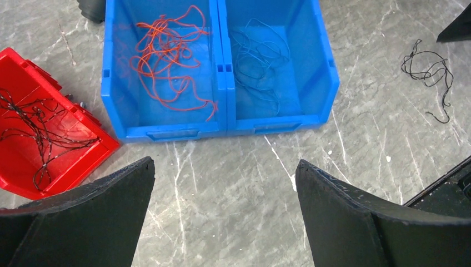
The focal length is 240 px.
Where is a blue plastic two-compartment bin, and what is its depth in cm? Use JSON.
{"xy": [279, 23], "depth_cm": 46.5}
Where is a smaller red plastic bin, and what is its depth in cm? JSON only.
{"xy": [30, 87], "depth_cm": 36.2}
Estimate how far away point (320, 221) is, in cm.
10.6
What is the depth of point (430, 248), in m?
0.051
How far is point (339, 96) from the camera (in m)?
0.443
